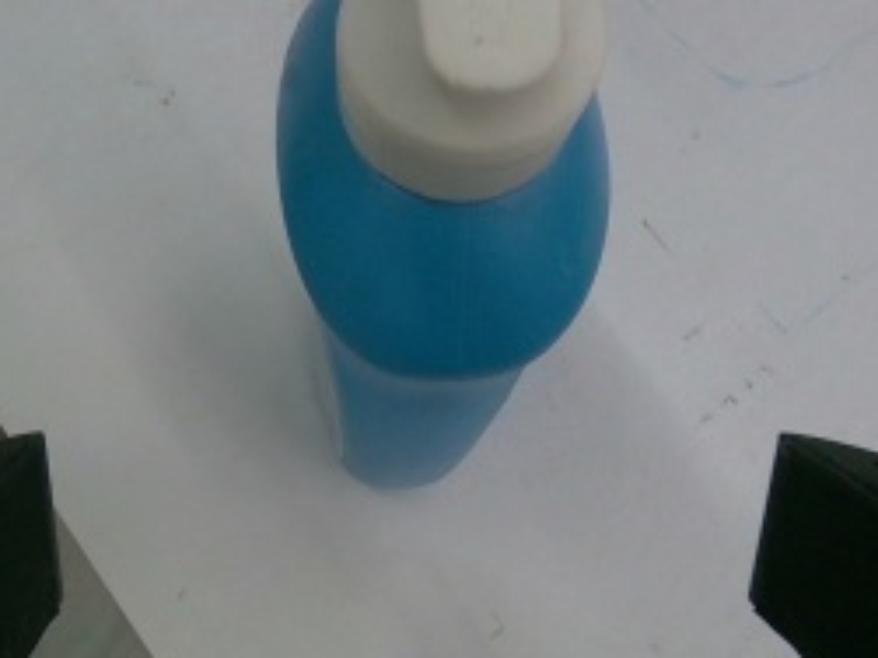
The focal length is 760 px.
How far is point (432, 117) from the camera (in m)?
0.085
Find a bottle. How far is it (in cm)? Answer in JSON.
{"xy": [442, 124], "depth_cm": 8.6}
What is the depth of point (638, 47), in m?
0.299
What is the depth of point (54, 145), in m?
0.297
